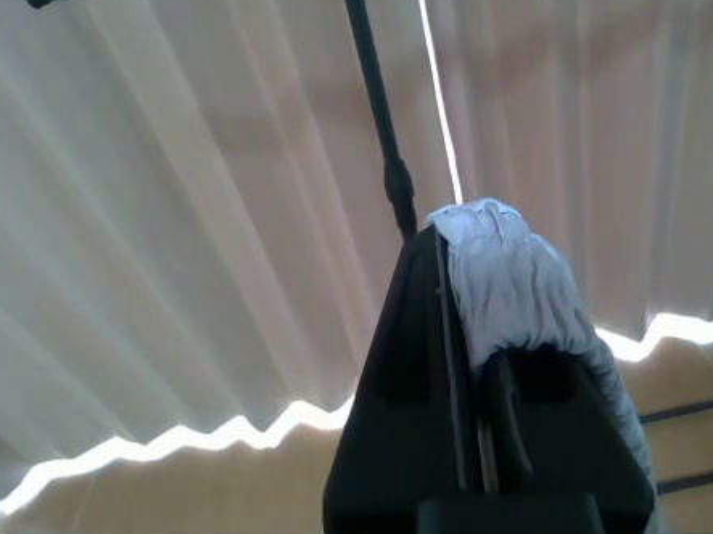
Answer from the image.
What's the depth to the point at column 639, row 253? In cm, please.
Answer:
Looks like 112.1 cm.
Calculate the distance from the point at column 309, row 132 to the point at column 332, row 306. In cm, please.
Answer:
roughly 43.3 cm
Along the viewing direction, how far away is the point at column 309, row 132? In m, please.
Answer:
Somewhere near 0.936 m.
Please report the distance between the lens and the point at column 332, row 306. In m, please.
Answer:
It's roughly 1.222 m from the lens.
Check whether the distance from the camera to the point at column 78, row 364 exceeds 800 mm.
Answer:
yes
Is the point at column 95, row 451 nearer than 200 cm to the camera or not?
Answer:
yes
